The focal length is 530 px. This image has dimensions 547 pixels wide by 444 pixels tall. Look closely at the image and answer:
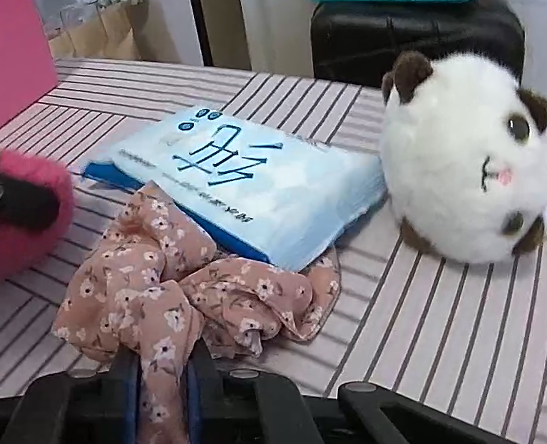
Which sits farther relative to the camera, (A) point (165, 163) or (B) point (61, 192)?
(A) point (165, 163)

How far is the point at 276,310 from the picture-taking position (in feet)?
0.54

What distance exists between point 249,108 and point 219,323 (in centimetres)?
17.0

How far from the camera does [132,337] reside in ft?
0.43

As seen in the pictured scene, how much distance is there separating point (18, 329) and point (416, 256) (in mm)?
156

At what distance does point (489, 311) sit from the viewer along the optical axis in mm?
178

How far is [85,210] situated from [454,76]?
0.556ft

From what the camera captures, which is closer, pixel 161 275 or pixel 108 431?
pixel 108 431

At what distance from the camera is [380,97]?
0.30 metres

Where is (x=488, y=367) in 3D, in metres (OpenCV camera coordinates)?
(0.072, 0.046, 0.161)

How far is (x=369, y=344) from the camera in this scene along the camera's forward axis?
6.74 inches

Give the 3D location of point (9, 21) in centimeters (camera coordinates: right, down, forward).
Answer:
(-16.5, -13.4, 29.7)

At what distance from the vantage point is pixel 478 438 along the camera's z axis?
80 mm

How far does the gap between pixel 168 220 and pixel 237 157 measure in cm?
6.5

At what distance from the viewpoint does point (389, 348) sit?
0.557 ft

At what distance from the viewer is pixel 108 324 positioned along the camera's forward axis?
137 mm

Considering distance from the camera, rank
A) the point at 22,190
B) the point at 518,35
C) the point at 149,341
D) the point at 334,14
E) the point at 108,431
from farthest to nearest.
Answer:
1. the point at 334,14
2. the point at 518,35
3. the point at 22,190
4. the point at 149,341
5. the point at 108,431
